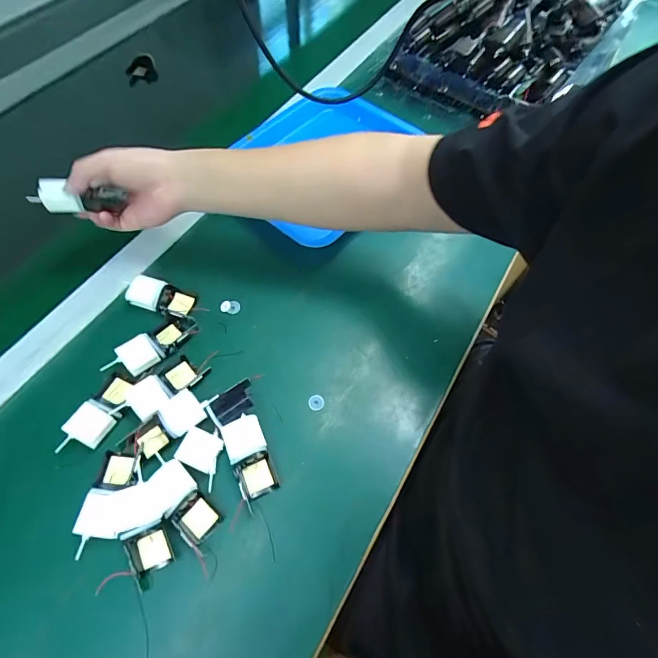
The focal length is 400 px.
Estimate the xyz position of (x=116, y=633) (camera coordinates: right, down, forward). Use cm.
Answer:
(-17.8, 25.5, 33.3)

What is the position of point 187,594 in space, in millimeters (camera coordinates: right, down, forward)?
(-124, 232, 348)

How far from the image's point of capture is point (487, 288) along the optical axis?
0.49 m

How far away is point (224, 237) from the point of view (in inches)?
20.71

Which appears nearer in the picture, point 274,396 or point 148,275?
point 274,396

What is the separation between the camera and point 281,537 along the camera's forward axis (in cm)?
37.7

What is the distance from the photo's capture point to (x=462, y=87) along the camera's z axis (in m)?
0.64

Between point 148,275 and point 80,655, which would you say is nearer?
point 80,655

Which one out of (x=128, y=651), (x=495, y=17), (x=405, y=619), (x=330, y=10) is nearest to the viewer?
(x=128, y=651)

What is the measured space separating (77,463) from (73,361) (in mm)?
105

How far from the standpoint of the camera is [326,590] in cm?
36.3

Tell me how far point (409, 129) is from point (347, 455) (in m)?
0.54

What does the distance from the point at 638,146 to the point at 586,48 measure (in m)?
0.61

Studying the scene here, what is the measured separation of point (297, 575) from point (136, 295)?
350 millimetres

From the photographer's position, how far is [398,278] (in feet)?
1.68

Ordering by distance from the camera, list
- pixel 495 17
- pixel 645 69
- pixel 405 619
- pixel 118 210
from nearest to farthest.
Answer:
pixel 645 69
pixel 405 619
pixel 118 210
pixel 495 17

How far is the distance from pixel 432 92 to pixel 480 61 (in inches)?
3.14

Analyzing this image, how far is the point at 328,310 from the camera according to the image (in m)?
0.49

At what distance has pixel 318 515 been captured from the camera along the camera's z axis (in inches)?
15.36

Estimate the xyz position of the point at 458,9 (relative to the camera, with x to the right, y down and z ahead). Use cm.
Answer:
(21.5, -53.0, 66.1)

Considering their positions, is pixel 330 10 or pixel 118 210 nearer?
pixel 118 210

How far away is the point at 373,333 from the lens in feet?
1.55

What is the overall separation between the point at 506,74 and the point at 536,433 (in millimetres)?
580
